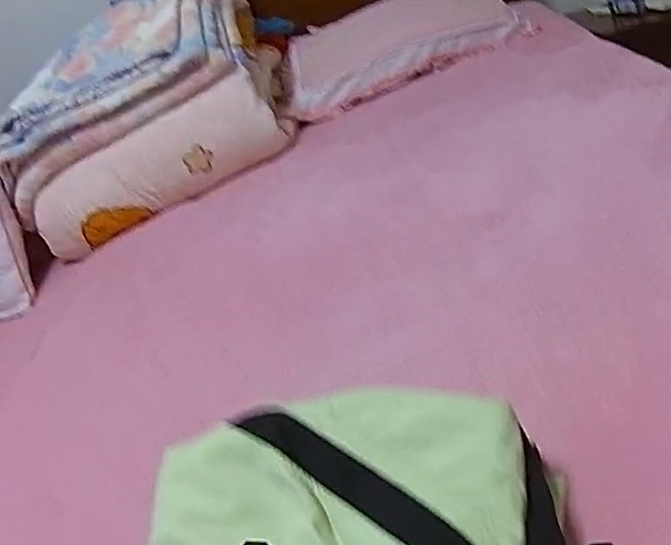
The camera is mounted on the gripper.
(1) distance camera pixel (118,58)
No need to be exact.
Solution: It's about 120 cm away.
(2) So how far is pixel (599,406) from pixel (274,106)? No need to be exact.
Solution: Around 113 cm, point to point.
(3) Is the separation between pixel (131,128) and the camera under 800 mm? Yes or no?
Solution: No
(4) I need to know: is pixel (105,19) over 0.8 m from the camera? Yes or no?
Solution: Yes
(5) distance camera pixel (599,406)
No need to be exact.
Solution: It's roughly 38 cm from the lens.
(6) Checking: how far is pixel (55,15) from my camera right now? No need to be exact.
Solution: It's 170 cm away.
